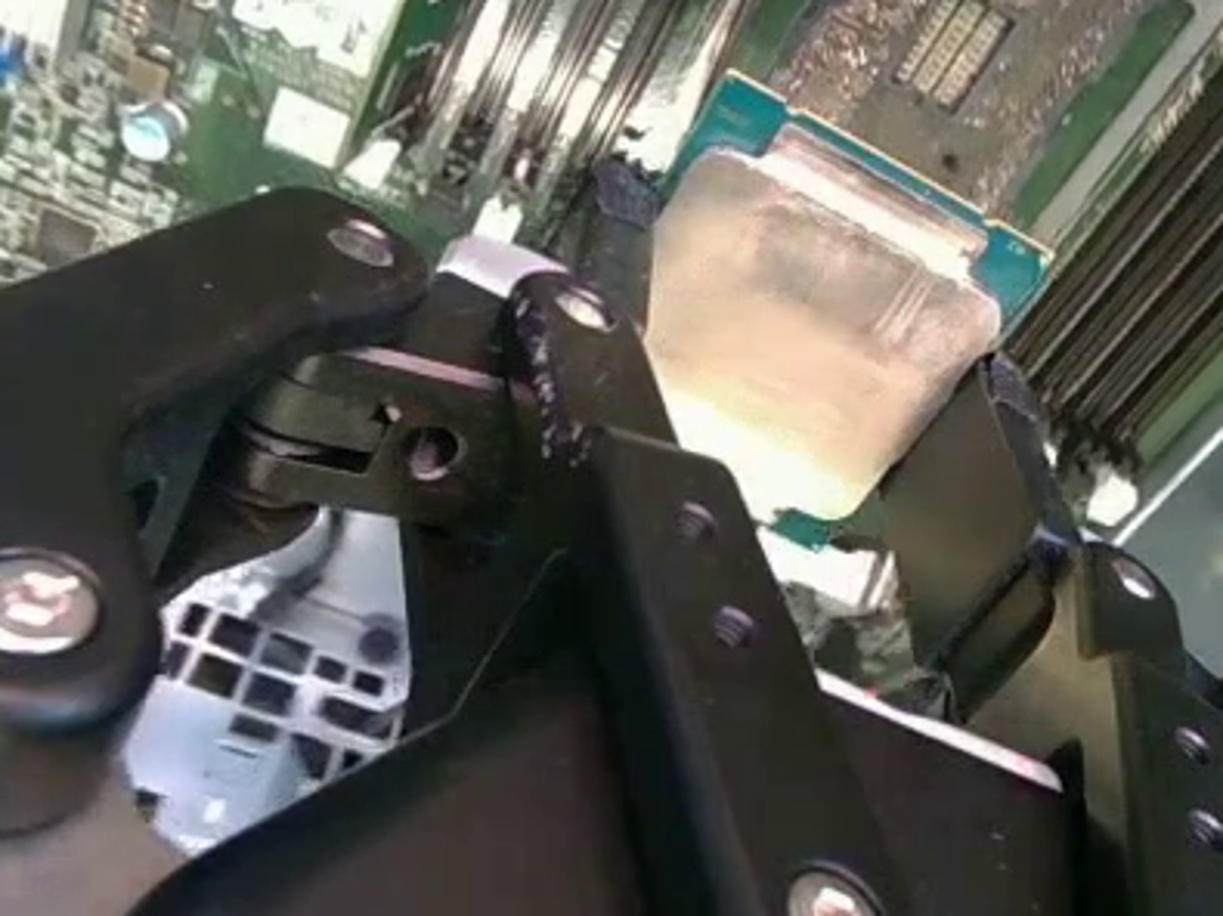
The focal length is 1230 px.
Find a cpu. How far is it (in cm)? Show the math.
Pixel: (809, 311)
Edges: (651, 236), (938, 402)
Size in the image = √((938 − 651)² + (402 − 236)²) = 332 px
True size ≈ 4.1 cm
Distance from the camera = focal length × true size / size in the image = 1230 × 4.1 / 332 = 15.2 cm
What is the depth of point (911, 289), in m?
0.142
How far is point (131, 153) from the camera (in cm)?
22.5
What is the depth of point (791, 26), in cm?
20.8
